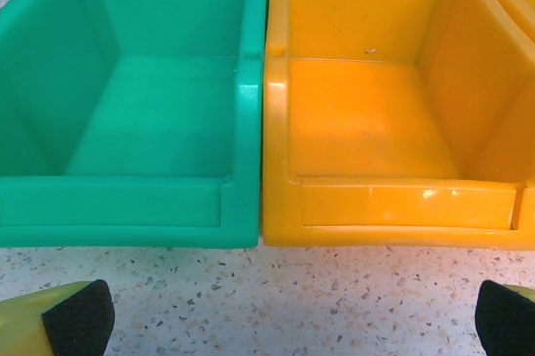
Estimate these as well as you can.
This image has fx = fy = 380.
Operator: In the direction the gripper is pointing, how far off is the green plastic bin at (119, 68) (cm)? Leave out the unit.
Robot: 20.5
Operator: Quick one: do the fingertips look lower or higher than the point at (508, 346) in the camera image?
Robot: higher
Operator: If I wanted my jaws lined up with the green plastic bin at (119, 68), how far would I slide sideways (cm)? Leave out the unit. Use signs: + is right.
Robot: -12.7
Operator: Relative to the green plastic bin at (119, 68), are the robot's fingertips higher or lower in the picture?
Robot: lower
